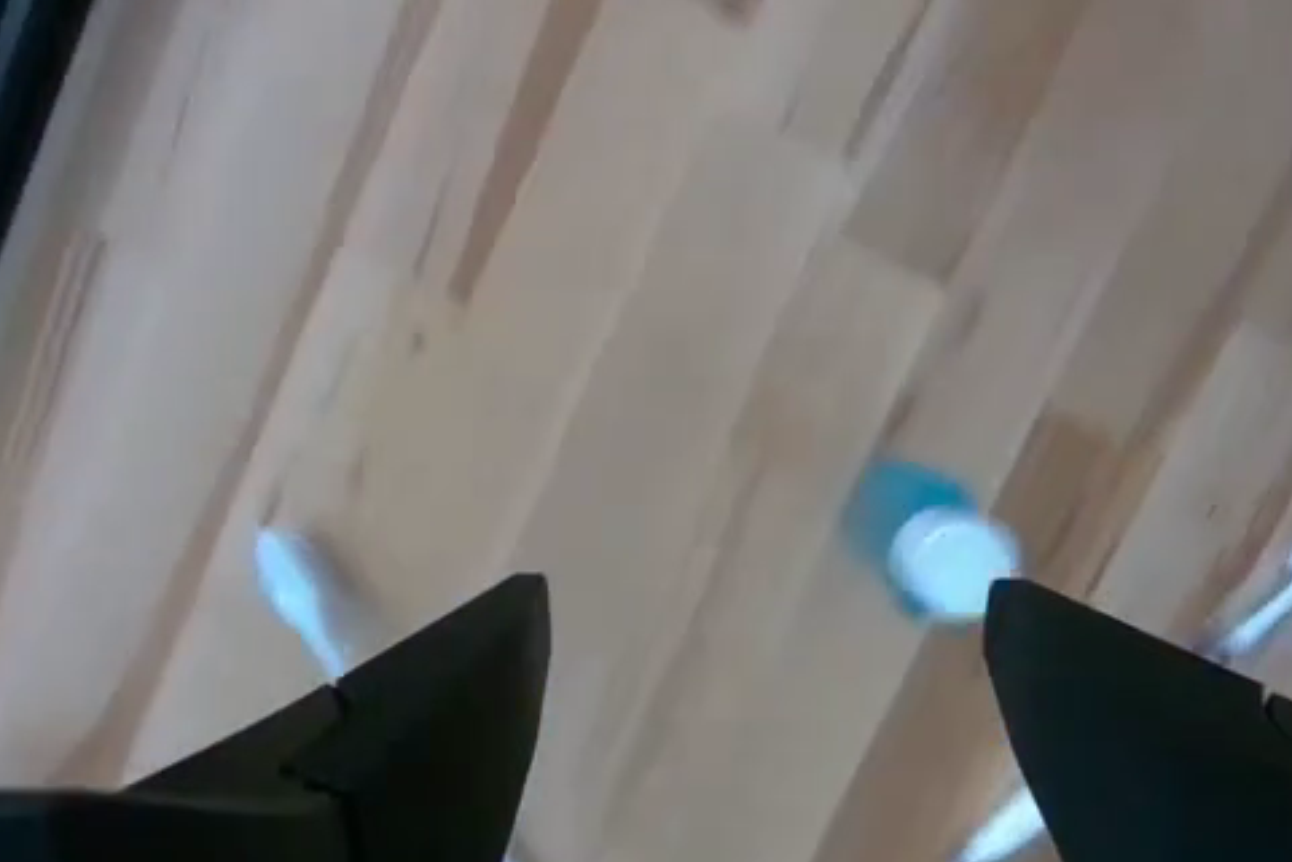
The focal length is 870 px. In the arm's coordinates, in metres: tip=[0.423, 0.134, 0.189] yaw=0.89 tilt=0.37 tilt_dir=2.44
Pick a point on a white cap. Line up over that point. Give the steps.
White cap: pixel (952, 549)
Spot straight below the gripper: (724, 548)
Gap right in the picture ≈ 0.047 m
Gap up in the picture ≈ 0.004 m
Picture right, in the arm's axes = (cos(yaw), sin(yaw)) = (cos(0.89), sin(0.89)) = (0.629, 0.777)
Picture up, in the arm's axes = (-sin(yaw), cos(yaw)) = (-0.777, 0.629)
Move = gap right × picture right + gap up × picture up = 0.047 × (0.629, 0.777) + 0.004 × (-0.777, 0.629) = (0.026, 0.039) m
Goal = tip + move = (0.423, 0.134) + (0.026, 0.039) = (0.449, 0.173) m
Distance to move = √(0.026² + 0.039²) = 0.047 m
Lined up already (within 0.02 m)? 0.047 ≥ 0.02, so no
